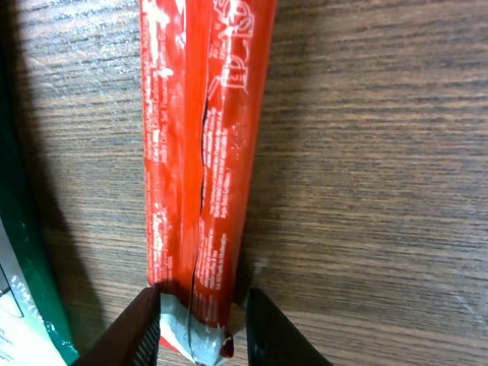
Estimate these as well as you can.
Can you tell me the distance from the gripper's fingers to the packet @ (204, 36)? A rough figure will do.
0.07 metres.
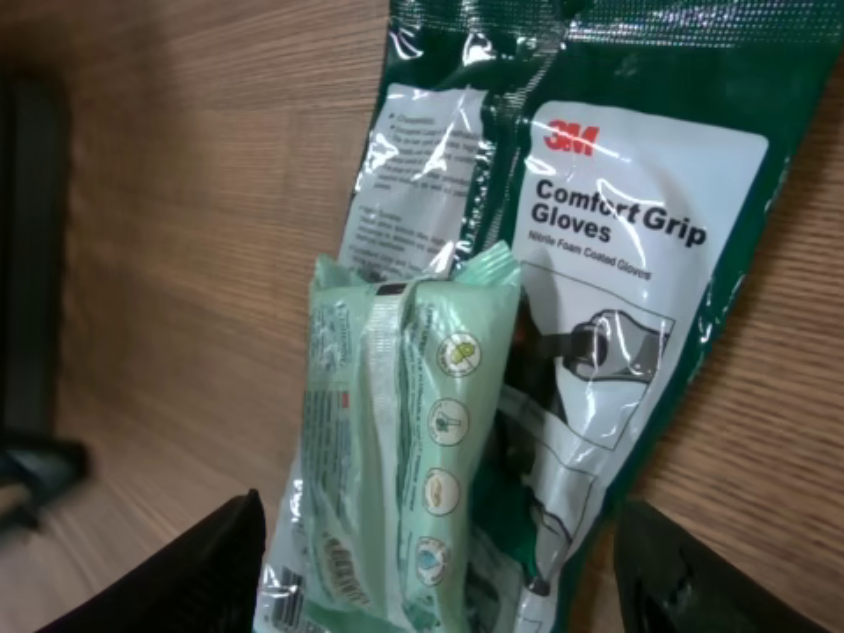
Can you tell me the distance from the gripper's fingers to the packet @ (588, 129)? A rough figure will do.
0.11 metres.
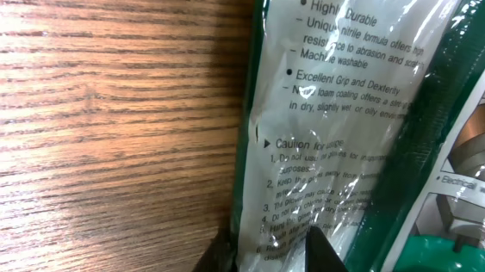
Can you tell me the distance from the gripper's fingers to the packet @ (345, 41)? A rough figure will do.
0.07 metres.
